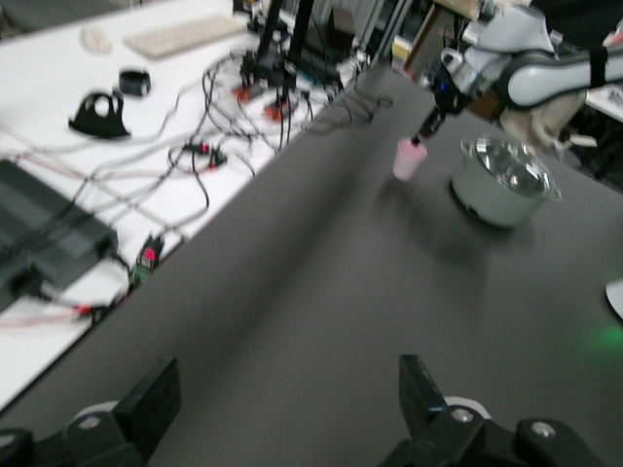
Prompt: Please identify which of the point at (332,122) and the point at (55,377) is nearest the camera. Return JSON.
Response: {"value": "point at (55,377)"}

Prompt: Measure the point at (568,348) to the point at (596,450), straight line. (in mm) Return JSON.
Response: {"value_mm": 208}

Prompt: What's the depth to the point at (300,62) in mm? Return JSON.
Response: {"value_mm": 1184}

